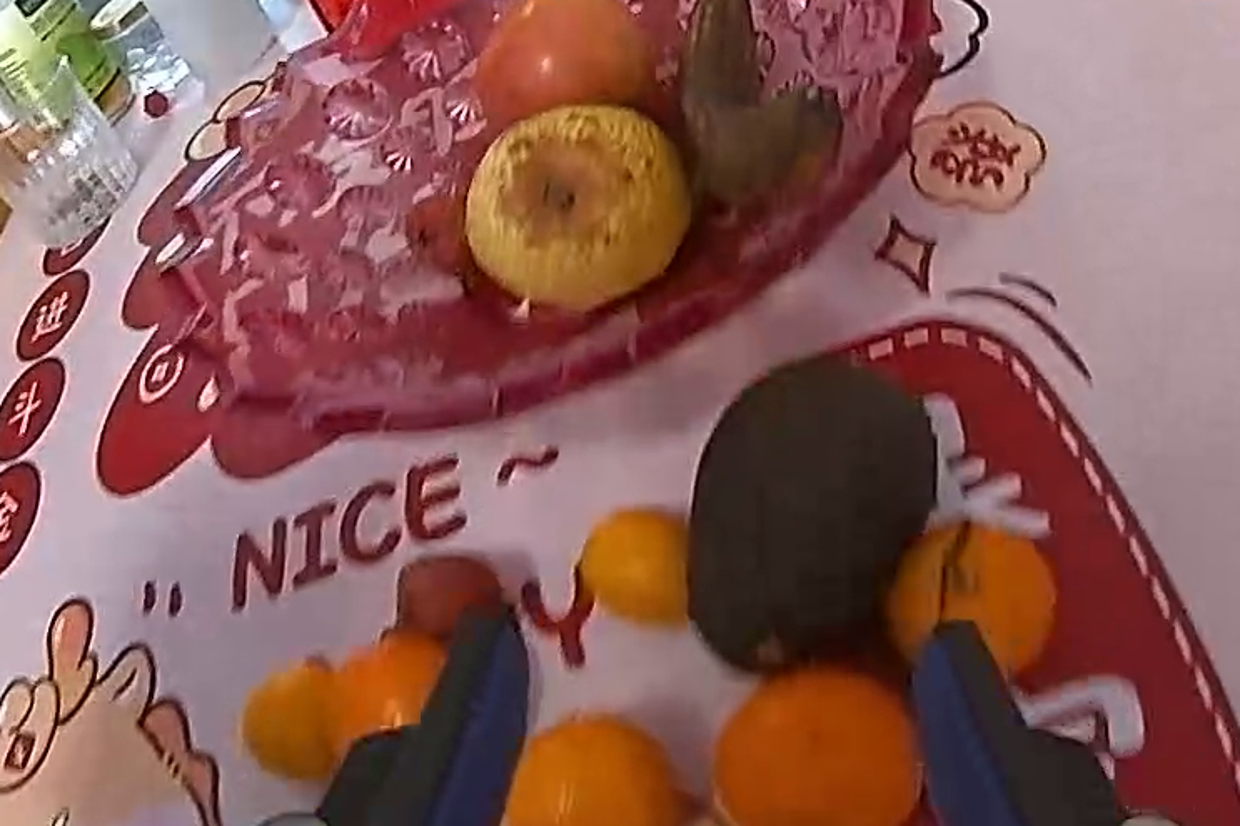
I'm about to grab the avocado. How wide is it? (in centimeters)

Close to 5.2 cm.

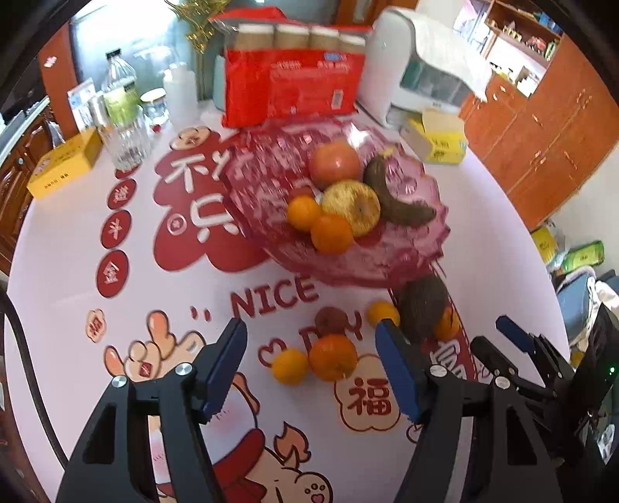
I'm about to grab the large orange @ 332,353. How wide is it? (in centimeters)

Close to 4.3 cm.

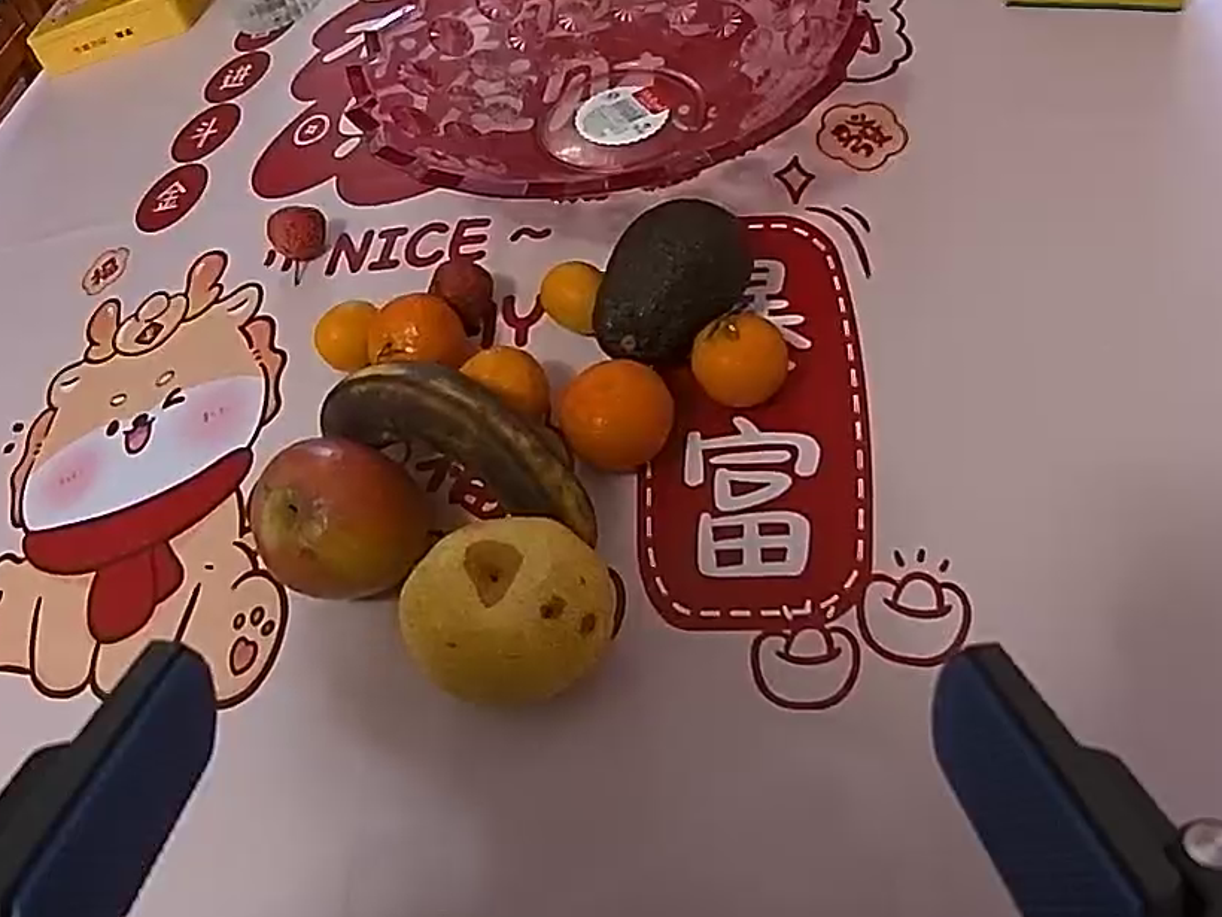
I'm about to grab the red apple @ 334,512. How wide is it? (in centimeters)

Close to 7.2 cm.

